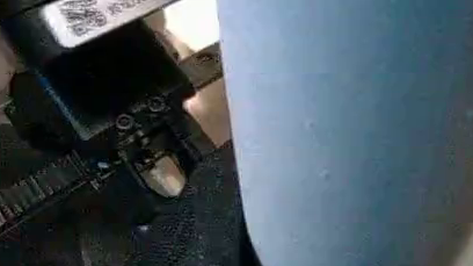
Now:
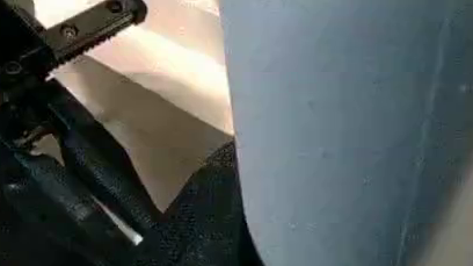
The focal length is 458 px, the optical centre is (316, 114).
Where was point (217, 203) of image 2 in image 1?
on the gripper
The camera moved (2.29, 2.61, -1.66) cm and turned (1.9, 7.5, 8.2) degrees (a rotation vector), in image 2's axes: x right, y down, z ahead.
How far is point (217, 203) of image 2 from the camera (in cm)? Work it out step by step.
In image 1: it moves with the camera, so can't triangulate
Depth by eye ≈ 7.3 cm
